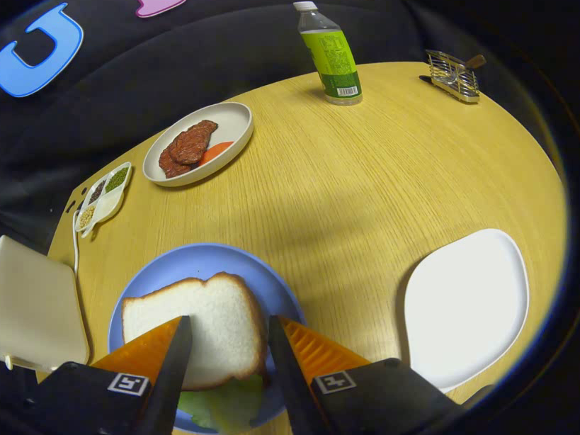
Okay, the white oval dish located at (239, 126) versus the white bread slice located at (209, 324): which one's closer to the camera? -> The white bread slice
Less than 250 mm from the camera: is that where the blue plate located at (199, 261) is? -> Yep
I'm trying to tell which is farther from the camera, the spot at (62, 144) or the spot at (239, 191). -> The spot at (62, 144)
Estimate the true distance between the white oval dish located at (239, 126) and the blue plate located at (199, 261). (in mm) -> 257 mm
